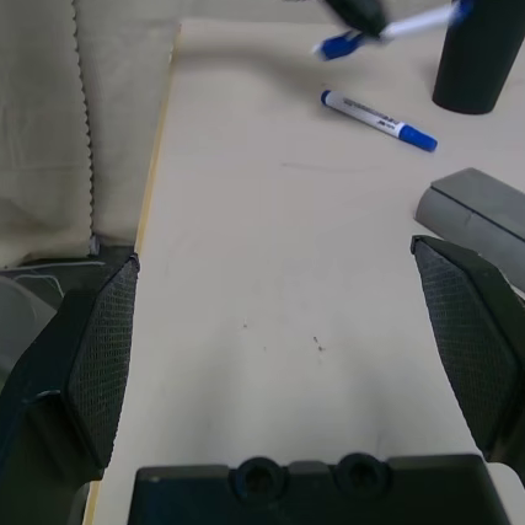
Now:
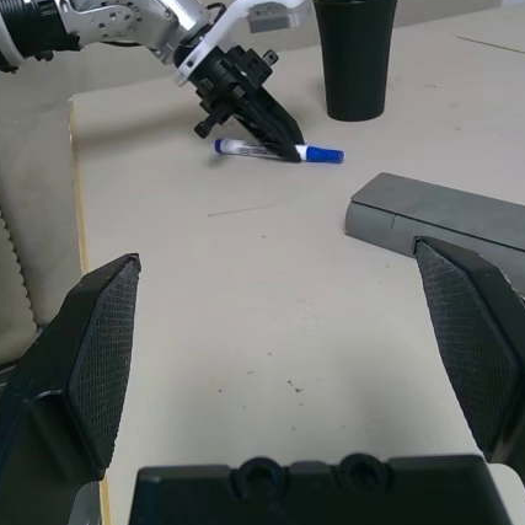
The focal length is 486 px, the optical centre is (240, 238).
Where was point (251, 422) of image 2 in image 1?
[269, 362]
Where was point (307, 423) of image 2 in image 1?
[322, 380]
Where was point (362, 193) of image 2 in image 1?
[443, 182]
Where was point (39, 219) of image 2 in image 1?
[121, 133]
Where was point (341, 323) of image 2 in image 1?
[383, 300]
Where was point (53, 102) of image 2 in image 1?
[162, 23]
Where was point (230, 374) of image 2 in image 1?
[262, 314]
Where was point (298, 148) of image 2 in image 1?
[393, 123]
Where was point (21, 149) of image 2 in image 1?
[121, 61]
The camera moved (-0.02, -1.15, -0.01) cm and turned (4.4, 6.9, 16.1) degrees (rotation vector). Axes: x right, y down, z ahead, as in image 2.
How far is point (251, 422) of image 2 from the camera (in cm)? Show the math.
In image 1: (269, 362)
Lens distortion: small
Corrected for the turn = (269, 362) rotated by (-4.4, -6.9, -16.1) degrees = (250, 397)
Shift in y = 397 - 422 = -25 px
Pixels from centre = 397 - 238 = 159 px
Depth = (focal length * move down - pixels from centre * move ahead) / shift = (486 * (-1.15) - 159 * (-0.01)) / (-25) = (-558.9 - (-1.59)) / (-25) = -557.31 / (-25) = 22.3 cm
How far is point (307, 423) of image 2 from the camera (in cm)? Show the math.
In image 1: (322, 380)
Lens distortion: small
Corrected for the turn = (322, 380) rotated by (-4.4, -6.9, -16.1) degrees = (306, 397)
Shift in y = 397 - 423 = -26 px
Pixels from centre = 397 - 238 = 159 px
Depth = (focal length * move down - pixels from centre * move ahead) / shift = (486 * (-1.15) - 159 * (-0.01)) / (-26) = (-558.9 - (-1.59)) / (-26) = -557.31 / (-26) = 21.4 cm
